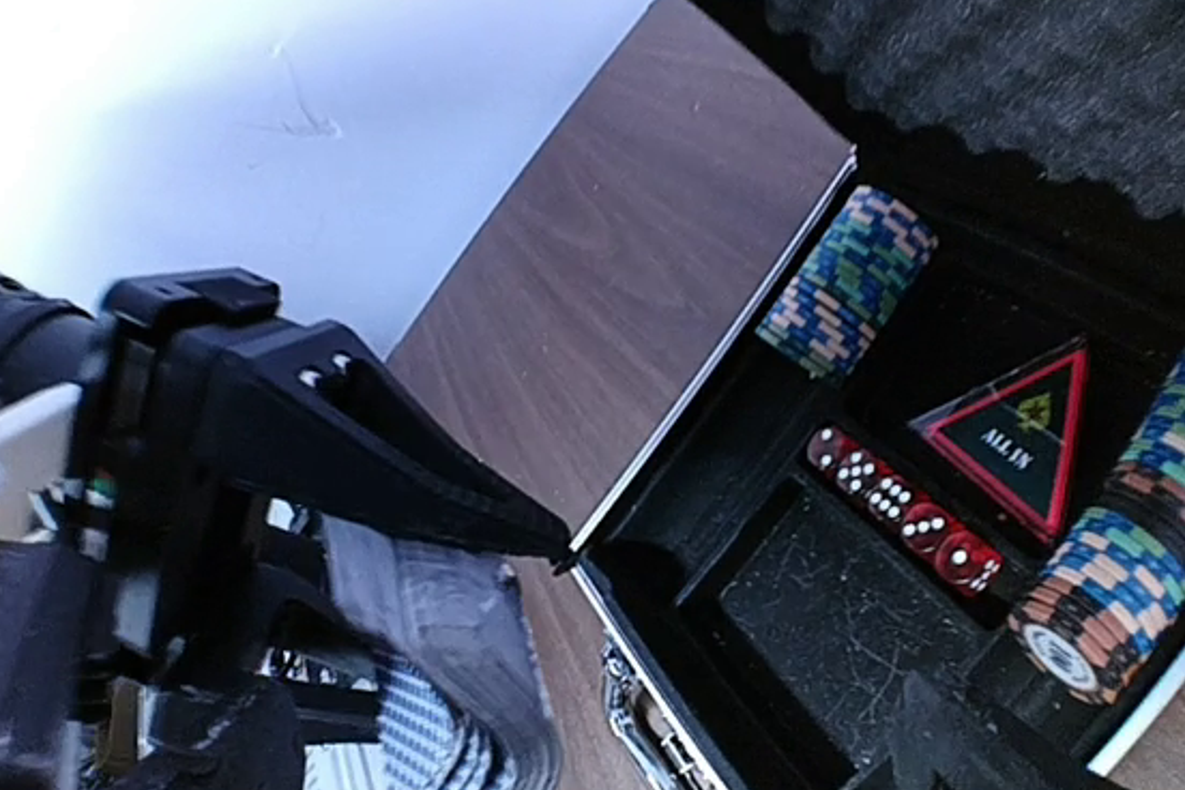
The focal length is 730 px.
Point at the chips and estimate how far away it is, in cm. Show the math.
Pixel: (849, 282)
Opposite edges: (807, 255), (892, 314)
Span in pixels = √((892 - 807)² + (314 - 255)²) = 103 px
Real span ≈ 3.7 cm
Depth = focal length × real span / span in pixels = 730 × 3.7 / 103 = 26.2 cm
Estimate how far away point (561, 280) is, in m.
0.46
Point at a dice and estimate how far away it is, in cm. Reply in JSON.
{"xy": [898, 503], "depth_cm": 21.6}
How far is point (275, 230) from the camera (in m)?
0.58
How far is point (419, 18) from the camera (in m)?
0.54
